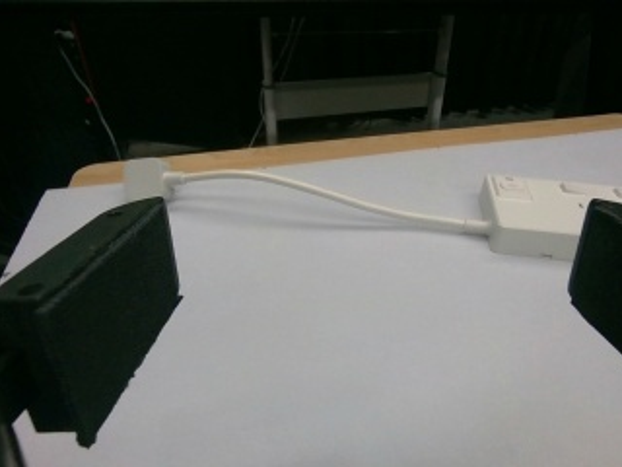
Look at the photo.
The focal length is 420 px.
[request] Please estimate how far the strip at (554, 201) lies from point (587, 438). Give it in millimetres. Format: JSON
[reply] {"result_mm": 201}
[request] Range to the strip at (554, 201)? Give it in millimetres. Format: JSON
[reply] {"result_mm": 334}
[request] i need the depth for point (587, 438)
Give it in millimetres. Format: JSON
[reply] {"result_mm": 193}
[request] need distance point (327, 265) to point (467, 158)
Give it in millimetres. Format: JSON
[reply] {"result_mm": 248}
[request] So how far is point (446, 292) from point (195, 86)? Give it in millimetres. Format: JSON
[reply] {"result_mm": 1861}
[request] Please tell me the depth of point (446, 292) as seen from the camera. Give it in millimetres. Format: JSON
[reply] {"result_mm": 283}
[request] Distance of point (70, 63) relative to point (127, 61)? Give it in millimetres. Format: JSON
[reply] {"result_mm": 212}
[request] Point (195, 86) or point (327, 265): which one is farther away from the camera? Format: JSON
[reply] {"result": "point (195, 86)"}
